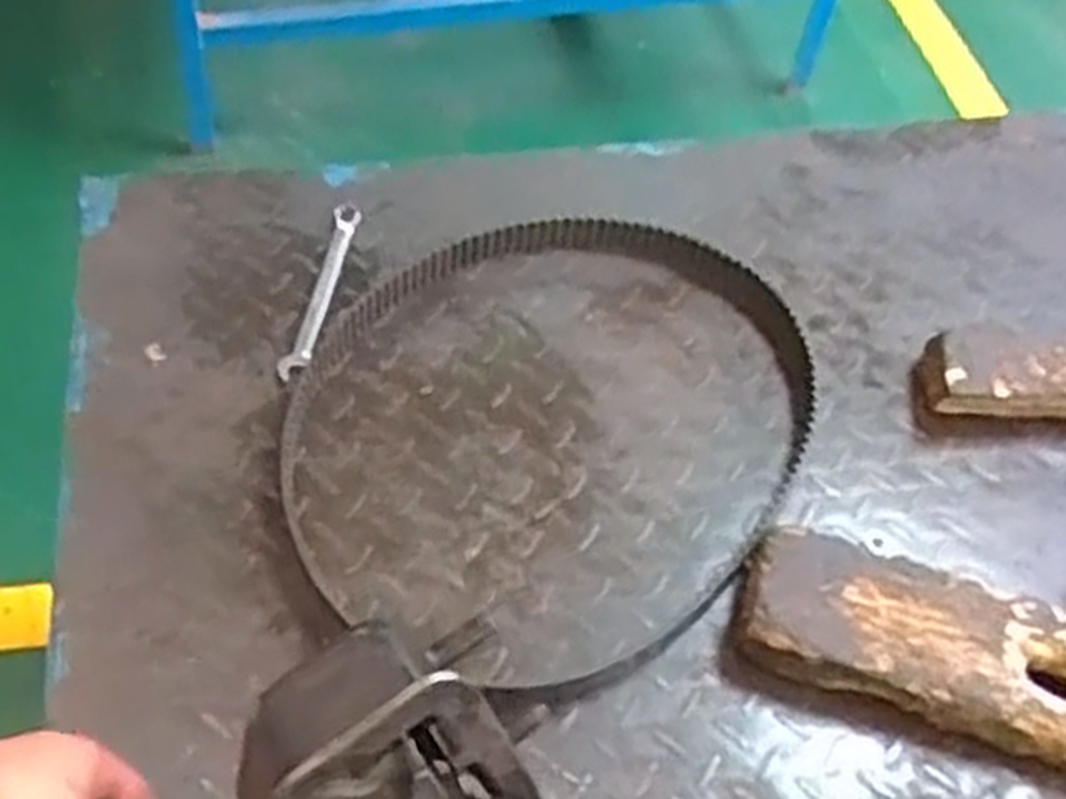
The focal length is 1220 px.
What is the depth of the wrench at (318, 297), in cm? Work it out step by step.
Edges: (352, 206), (285, 386)
Actual span across the line of sight ≈ 14.7 cm
Span in the image = √((352 − 285)² + (386 − 206)²) = 192 px
Distance from the camera = focal length × actual span ÷ span in the image = 1220 × 14.7 ÷ 192 = 93.4 cm
